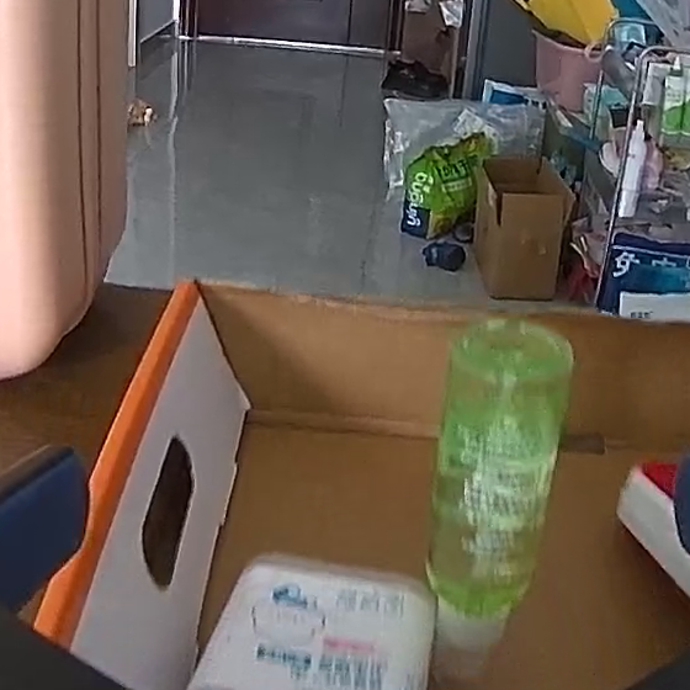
Q1. To retreat from the translucent green plastic bottle located at (509, 371), should a gripper at the image's centre head right or left in the picture?
A1. left

Q2. If you covered the left half of this photo with your hand, would most of the translucent green plastic bottle located at (509, 371) still be visible?
A2. yes

